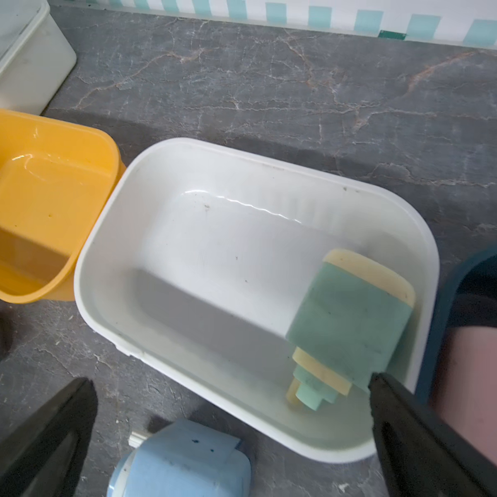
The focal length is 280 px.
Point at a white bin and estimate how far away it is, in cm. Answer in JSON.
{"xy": [220, 225], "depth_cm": 28.2}
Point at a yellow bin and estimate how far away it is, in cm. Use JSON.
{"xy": [4, 202], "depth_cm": 35.9}
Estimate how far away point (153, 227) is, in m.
0.297
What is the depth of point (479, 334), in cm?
14.5
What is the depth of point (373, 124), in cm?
28.7
